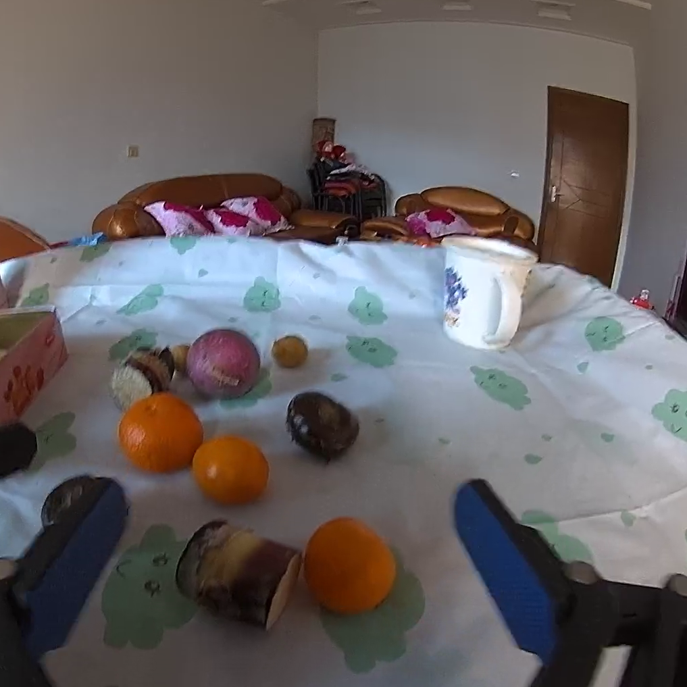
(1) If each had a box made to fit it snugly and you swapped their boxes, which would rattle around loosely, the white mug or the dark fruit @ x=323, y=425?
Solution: the dark fruit
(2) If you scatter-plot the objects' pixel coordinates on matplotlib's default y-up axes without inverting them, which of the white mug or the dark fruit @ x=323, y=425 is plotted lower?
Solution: the white mug
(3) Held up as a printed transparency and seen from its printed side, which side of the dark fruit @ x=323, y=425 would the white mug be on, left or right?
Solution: right
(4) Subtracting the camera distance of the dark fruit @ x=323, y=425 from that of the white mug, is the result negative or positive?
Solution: positive
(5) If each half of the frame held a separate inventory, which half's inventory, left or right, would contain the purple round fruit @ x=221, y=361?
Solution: left
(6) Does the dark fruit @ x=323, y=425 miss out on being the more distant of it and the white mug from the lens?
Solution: yes
